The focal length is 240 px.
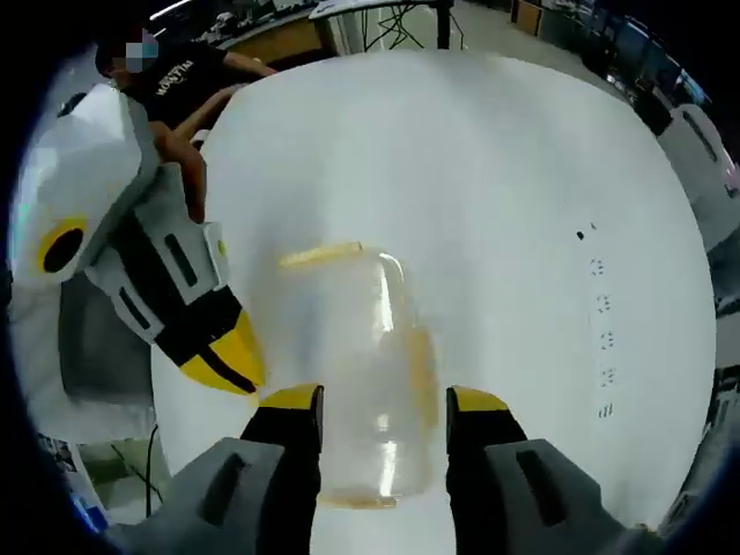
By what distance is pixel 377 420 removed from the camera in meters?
0.19

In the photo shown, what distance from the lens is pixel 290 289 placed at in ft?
0.77

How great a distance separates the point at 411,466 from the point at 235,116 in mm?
632

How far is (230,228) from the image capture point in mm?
265

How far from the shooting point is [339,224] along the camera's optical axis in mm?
248

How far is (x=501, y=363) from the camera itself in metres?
0.20

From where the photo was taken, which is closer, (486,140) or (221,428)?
(221,428)

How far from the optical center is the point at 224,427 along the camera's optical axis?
20.0 centimetres

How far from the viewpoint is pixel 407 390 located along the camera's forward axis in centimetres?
19.9

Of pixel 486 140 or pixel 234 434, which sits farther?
pixel 486 140

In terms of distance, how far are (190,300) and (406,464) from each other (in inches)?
8.56

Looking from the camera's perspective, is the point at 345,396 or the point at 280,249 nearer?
the point at 345,396

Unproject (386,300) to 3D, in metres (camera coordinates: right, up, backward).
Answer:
(0.007, -0.017, -0.222)

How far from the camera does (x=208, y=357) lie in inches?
3.98

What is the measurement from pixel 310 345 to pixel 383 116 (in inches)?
12.31

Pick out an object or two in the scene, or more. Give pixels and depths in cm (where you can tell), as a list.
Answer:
- black shirt (191,81)
- power strip (599,335)
- white table (486,174): 24.9 cm
- clear plastic container (353,347)

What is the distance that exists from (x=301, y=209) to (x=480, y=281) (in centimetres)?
20.5

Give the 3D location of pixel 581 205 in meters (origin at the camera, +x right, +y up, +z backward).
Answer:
(0.264, 0.099, -0.228)
